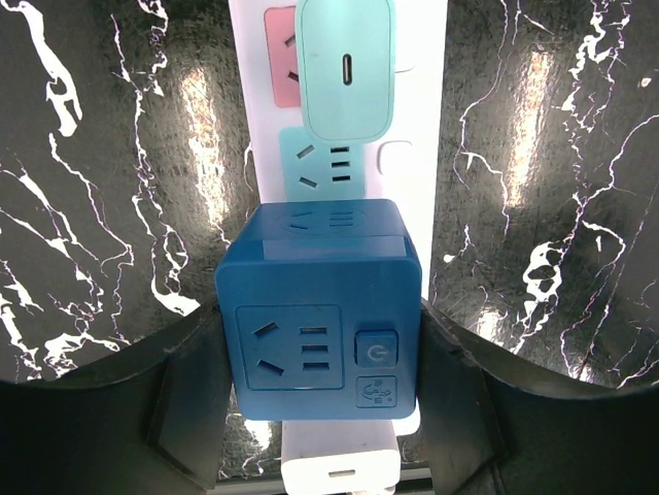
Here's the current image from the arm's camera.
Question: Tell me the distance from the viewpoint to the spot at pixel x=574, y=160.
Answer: 8.2 in

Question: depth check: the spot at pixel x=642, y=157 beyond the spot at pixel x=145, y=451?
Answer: yep

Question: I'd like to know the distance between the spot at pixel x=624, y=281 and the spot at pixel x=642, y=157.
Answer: 3.2 in

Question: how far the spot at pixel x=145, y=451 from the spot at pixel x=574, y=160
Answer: 9.0 in

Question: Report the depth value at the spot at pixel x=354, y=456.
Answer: 6.9 in

